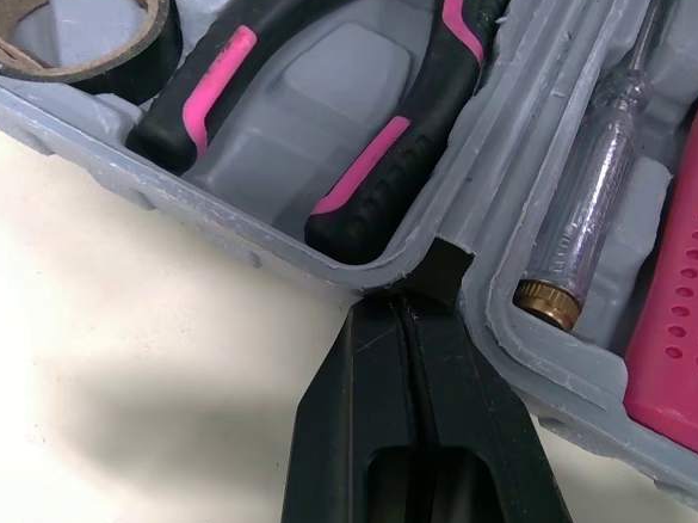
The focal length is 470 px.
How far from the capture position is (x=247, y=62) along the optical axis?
100 mm

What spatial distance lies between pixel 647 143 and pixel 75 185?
0.127 metres

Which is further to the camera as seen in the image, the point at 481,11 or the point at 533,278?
the point at 481,11

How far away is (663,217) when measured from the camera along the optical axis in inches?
4.06

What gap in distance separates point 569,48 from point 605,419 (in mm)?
81

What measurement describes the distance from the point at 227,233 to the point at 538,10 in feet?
0.299

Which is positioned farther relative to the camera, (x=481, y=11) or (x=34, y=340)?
(x=481, y=11)

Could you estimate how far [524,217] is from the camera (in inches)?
3.40

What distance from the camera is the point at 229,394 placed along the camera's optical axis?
0.089 metres

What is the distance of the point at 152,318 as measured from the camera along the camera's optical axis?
0.093m

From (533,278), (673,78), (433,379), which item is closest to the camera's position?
(433,379)

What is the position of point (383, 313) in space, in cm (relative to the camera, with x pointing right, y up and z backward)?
(0.6, -0.9, -8.3)

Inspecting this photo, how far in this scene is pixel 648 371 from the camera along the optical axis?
0.271ft

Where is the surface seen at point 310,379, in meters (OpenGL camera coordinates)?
(-0.007, -0.023, -0.090)

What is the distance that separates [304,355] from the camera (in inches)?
3.60

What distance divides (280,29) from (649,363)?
101mm

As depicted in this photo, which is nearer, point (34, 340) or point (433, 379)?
point (433, 379)

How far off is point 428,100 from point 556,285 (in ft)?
0.152

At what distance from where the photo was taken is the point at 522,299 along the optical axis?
8.7cm

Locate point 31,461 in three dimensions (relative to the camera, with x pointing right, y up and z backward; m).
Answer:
(-0.056, -0.035, -0.082)

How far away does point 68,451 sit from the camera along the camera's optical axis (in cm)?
8.3

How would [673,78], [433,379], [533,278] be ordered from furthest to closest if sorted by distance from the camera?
[673,78] > [533,278] > [433,379]

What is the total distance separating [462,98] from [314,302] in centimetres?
5.5
